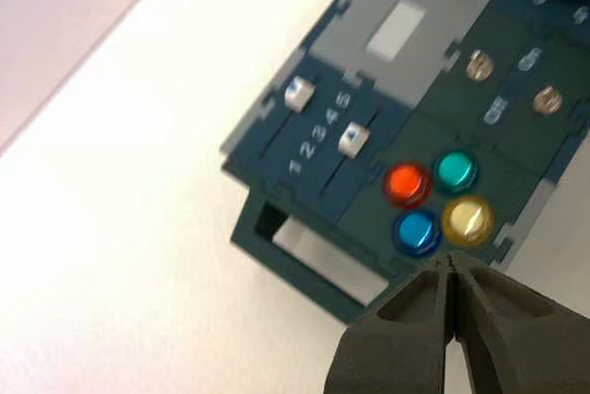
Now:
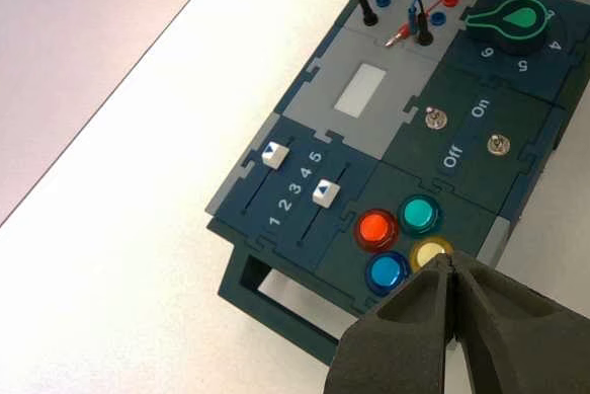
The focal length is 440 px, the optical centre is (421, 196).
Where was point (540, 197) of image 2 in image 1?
[580, 164]
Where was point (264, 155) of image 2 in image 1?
[287, 94]
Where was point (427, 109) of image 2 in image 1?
[470, 56]
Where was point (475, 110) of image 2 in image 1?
[523, 62]
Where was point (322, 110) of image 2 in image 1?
[353, 49]
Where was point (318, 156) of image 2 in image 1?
[345, 100]
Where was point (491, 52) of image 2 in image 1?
out of view
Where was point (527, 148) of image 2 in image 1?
[579, 107]
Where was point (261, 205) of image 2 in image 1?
[281, 148]
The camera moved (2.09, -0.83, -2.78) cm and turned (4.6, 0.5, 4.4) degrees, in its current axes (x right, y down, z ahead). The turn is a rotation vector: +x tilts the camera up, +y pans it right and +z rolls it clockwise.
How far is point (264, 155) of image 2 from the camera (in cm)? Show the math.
Match in image 1: (287, 94)
Lens distortion: small
Without the rotation = (287, 94) rotated by (-4.6, -0.5, -4.4) degrees = (279, 141)
Shift in x = 279 − 264 = 15 px
Pixels from centre = 279 − 421 = -142 px
Depth = (focal length × move right − pixels from centre × move ahead) / shift = (440 × 2.09 − (-142) × (-2.78)) / 15 = (919.6 − 394.76) / 15 = 524.84 / 15 = 35.0 cm
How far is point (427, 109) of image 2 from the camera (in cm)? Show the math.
Match in image 1: (470, 56)
Lens distortion: small
Without the rotation = (470, 56) rotated by (-4.6, -0.5, -4.4) degrees = (456, 91)
Shift in x = 456 − 427 = 29 px
Pixels from centre = 456 − 421 = 35 px
Depth = (focal length × move right − pixels from centre × move ahead) / shift = (440 × 2.09 − 35 × (-2.78)) / 29 = (919.6 − (-97.3)) / 29 = 1016.9 / 29 = 35.1 cm
